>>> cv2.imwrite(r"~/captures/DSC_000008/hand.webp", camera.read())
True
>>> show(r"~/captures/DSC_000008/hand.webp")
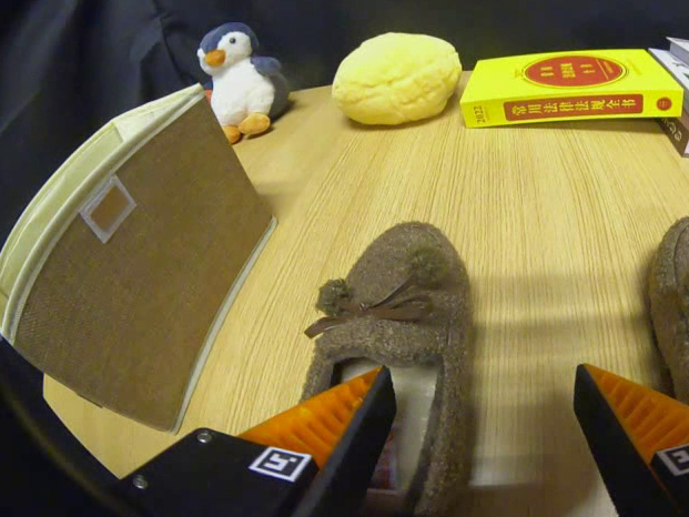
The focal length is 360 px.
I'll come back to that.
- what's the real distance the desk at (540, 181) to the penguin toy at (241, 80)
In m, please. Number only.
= 0.485
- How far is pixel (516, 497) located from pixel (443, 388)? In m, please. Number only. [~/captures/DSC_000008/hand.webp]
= 0.092
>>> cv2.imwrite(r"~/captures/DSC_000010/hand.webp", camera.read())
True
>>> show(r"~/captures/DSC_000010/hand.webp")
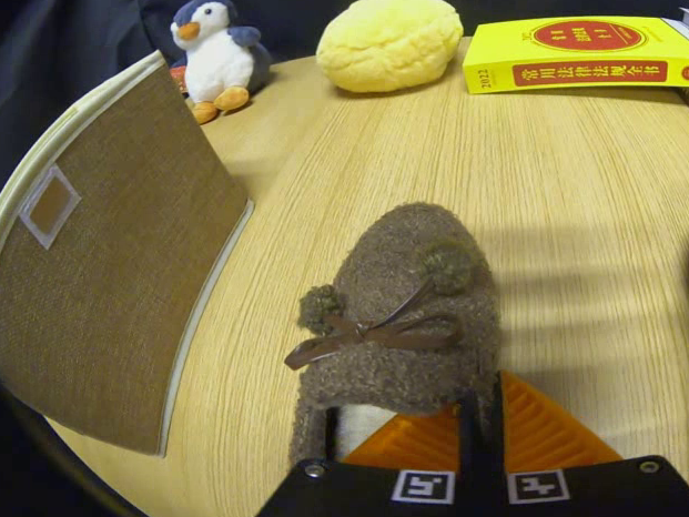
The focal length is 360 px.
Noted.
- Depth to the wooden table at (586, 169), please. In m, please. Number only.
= 0.228
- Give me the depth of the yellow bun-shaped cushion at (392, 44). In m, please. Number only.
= 0.312
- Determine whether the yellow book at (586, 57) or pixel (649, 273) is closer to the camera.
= pixel (649, 273)
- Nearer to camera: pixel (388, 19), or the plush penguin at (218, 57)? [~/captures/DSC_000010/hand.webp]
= pixel (388, 19)
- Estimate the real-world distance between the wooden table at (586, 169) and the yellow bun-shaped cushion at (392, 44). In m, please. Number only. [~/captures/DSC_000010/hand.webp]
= 0.244
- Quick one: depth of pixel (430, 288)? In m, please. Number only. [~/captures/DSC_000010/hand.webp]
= 0.139
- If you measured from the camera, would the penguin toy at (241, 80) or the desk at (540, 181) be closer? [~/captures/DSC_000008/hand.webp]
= desk
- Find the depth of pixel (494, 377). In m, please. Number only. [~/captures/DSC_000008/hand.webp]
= 0.198
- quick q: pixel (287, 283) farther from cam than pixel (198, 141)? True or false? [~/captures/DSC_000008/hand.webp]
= True.
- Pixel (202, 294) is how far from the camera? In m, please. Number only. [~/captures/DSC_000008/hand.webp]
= 0.300
